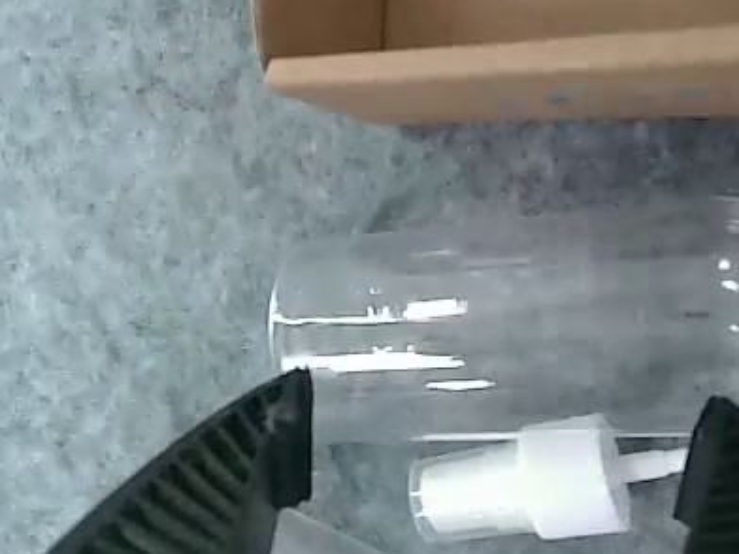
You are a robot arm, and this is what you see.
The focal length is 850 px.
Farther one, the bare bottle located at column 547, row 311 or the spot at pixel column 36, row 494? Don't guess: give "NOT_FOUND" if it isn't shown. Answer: spot at pixel column 36, row 494
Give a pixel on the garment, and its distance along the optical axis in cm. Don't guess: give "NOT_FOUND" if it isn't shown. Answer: NOT_FOUND
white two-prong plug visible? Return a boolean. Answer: False
